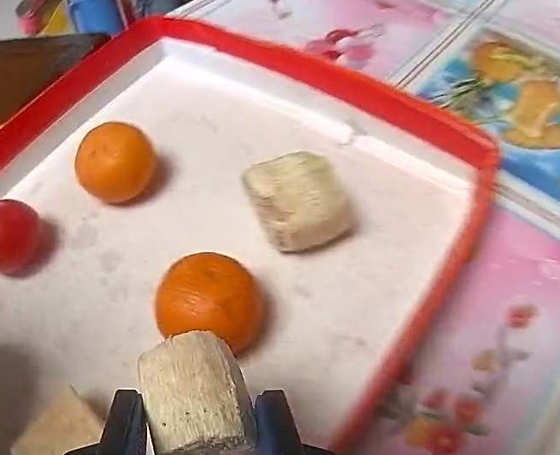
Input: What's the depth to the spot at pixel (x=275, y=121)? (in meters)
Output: 0.251 meters.
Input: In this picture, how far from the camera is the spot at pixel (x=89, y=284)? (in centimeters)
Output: 19.8 centimeters.
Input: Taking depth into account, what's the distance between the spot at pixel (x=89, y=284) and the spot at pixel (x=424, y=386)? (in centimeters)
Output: 13.2 centimeters.
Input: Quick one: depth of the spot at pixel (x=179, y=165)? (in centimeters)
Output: 23.6 centimeters.
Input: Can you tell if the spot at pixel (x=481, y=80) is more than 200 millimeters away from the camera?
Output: Yes.
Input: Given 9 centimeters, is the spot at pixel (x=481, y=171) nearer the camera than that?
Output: No.
